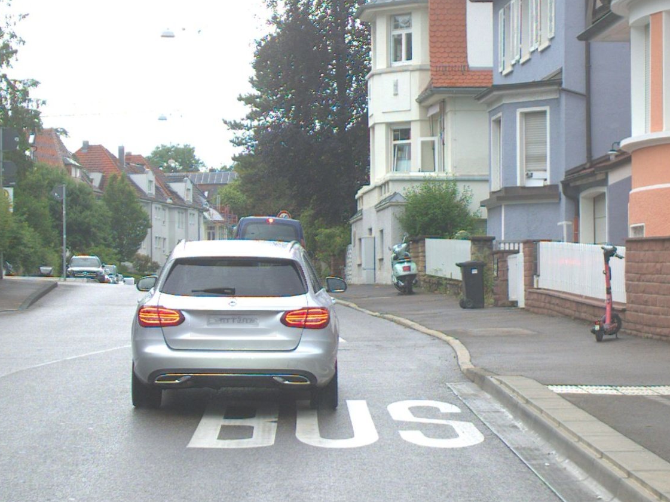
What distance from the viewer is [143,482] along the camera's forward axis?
12.6m

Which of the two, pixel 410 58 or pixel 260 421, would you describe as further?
pixel 410 58

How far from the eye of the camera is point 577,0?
43.8m

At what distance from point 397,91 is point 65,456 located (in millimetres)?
48068

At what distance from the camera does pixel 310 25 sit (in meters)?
69.0

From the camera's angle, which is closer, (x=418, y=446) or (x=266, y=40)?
(x=418, y=446)

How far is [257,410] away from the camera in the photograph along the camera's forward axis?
1642cm

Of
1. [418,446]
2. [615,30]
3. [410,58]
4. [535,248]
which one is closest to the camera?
[418,446]

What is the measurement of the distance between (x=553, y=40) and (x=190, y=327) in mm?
31077

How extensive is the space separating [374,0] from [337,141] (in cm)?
491

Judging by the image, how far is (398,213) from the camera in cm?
5979

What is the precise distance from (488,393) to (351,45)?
50.3 meters

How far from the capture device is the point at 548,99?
4422cm

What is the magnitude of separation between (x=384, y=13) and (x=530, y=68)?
1397 centimetres

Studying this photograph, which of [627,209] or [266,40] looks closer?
[627,209]

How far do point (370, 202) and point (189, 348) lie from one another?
5314 cm

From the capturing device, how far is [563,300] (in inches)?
1376

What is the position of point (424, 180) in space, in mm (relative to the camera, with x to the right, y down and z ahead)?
(2510, -1971, 57736)

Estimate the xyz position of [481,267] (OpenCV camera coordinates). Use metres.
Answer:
(2.82, 0.32, 39.50)

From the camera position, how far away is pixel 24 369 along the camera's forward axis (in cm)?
2175

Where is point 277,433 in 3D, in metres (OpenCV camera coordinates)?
(-0.44, 1.39, 15.63)

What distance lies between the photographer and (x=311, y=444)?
51.8 ft

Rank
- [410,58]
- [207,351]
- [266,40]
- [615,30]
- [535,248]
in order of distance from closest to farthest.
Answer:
1. [207,351]
2. [615,30]
3. [535,248]
4. [410,58]
5. [266,40]
